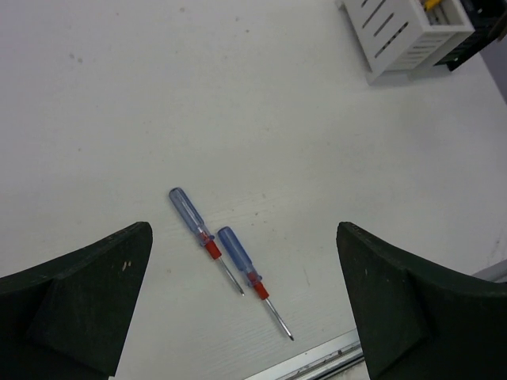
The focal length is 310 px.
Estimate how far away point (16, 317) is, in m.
0.066
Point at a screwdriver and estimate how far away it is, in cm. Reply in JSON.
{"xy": [230, 241], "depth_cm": 38.7}
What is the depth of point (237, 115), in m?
0.457
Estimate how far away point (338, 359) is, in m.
0.399
